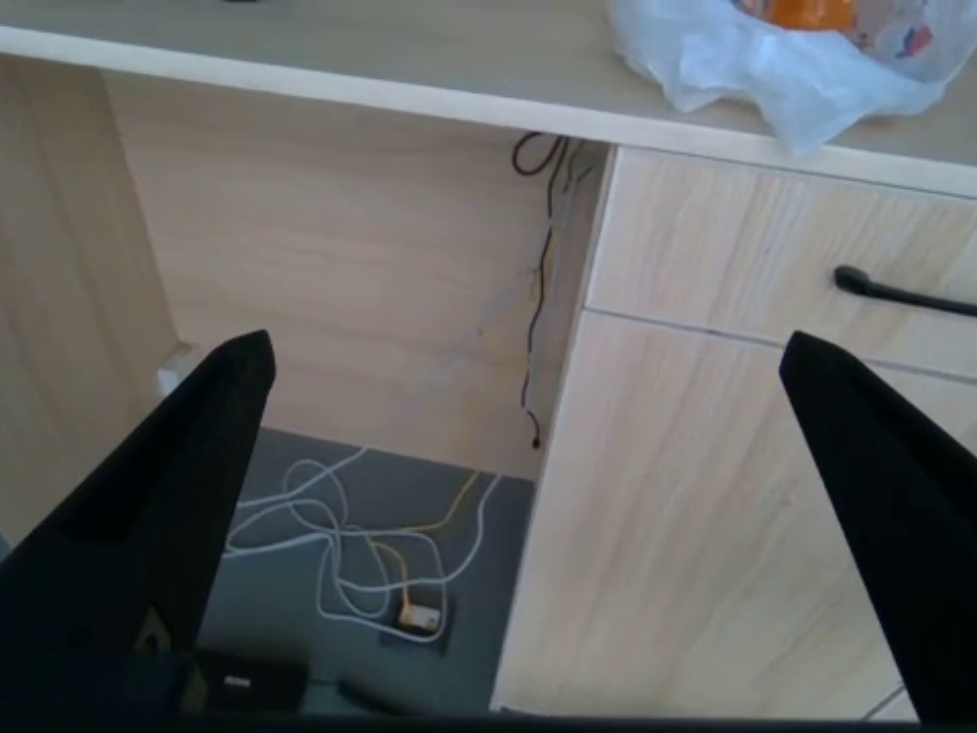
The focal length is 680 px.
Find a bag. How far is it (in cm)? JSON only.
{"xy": [821, 78], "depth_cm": 39.0}
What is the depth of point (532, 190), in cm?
100.2
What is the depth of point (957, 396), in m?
0.520
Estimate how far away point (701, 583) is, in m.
0.744
